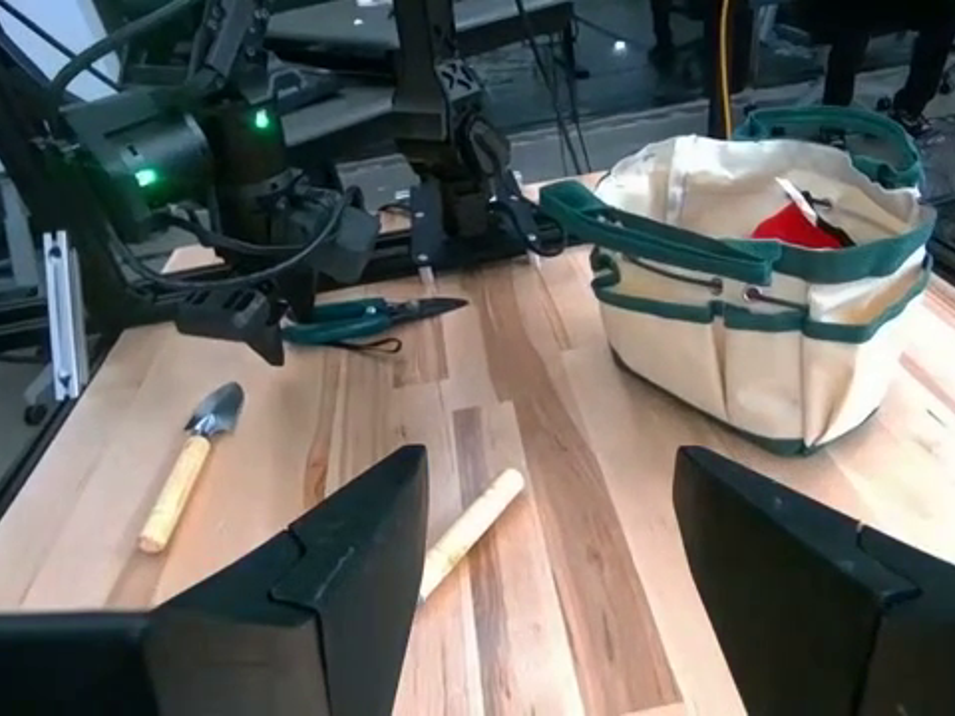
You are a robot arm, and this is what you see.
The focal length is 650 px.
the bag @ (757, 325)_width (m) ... 0.201
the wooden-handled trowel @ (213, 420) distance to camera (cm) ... 48.3
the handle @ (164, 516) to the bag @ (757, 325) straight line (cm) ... 37.2
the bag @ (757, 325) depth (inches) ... 13.4
